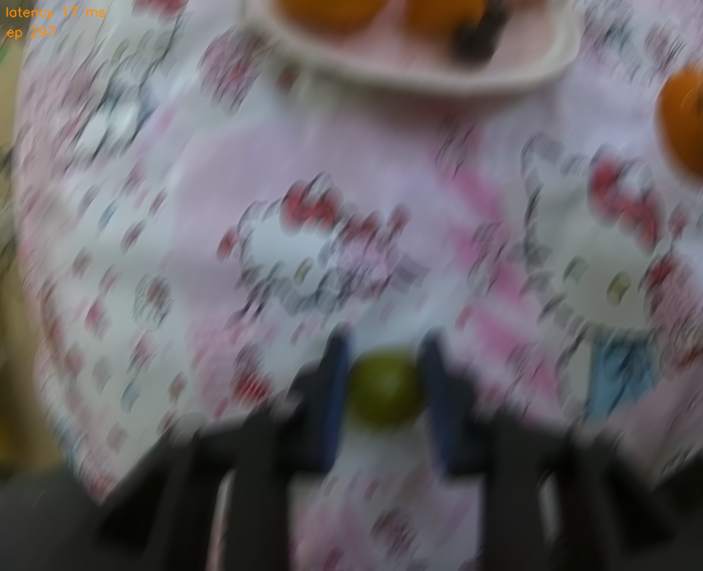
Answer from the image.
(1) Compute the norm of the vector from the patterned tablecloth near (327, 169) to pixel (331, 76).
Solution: Approximately 5.1 cm.
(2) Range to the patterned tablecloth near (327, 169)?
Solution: Approximately 13.8 cm.
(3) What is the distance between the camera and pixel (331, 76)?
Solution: Approximately 14.0 cm.
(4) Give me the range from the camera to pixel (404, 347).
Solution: Approximately 13.1 cm.
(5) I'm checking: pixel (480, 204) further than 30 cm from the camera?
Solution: No.
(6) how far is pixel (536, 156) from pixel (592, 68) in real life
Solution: Approximately 8.2 cm.
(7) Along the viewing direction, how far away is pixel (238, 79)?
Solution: Approximately 13.6 cm.
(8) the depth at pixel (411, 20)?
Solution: Approximately 14.6 cm.
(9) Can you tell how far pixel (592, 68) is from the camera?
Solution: Approximately 12.9 cm.
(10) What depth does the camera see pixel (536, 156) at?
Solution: Approximately 13.7 cm.
